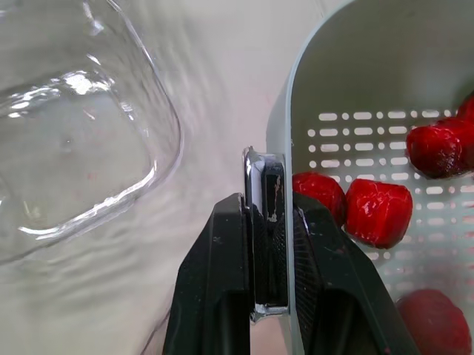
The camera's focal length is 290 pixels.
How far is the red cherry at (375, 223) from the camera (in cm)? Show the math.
Physical size ≈ 2.7 cm
Endpoints: (372, 246), (382, 182)
Size in pixels = √((382 − 372)² + (246 − 182)²) = 65 px
Distance from the camera = focal length × physical size ÷ size in pixels = 290 × 2.7 ÷ 65 = 12.0 cm
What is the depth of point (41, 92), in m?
0.234
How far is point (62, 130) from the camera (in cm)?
23.4
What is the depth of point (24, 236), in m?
0.214
